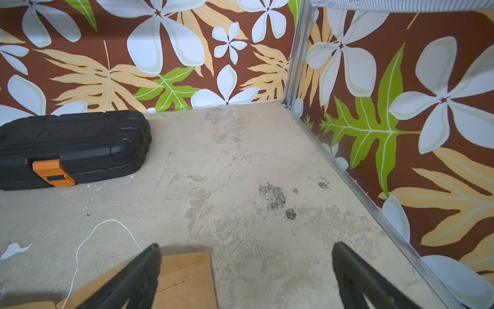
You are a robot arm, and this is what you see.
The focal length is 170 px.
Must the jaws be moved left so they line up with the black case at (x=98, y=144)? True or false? true
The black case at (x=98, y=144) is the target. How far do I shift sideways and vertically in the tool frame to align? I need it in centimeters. The gripper should go 26.1 cm left and 3.3 cm down.
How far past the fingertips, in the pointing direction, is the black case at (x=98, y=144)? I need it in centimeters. Something like 21.4 cm.
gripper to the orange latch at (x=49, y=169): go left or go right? Hmm, left.
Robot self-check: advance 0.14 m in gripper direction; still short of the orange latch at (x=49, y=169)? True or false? true
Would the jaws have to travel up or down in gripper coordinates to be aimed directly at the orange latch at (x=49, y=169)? You'd move down.
